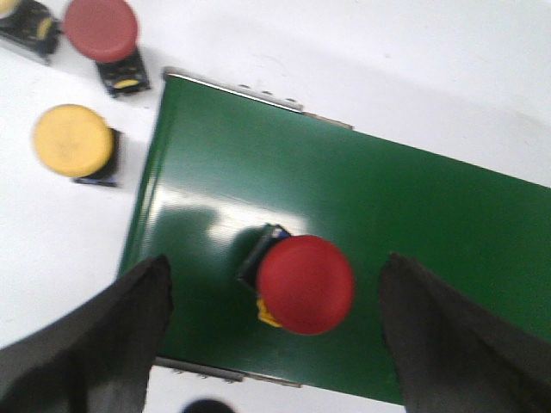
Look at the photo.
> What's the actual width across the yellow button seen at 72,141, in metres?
0.039
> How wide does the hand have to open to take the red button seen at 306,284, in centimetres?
3.9
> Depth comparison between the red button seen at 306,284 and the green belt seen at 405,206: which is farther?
green belt
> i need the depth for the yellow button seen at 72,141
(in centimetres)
22.0
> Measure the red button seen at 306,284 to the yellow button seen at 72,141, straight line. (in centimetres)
14.4
